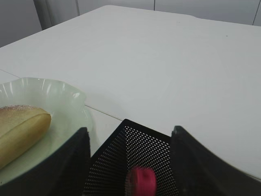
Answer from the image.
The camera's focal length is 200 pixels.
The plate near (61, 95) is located 0.242 meters from the end effector's fingertips.
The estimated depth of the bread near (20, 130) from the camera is 0.259 meters.
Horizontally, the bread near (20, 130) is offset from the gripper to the left.
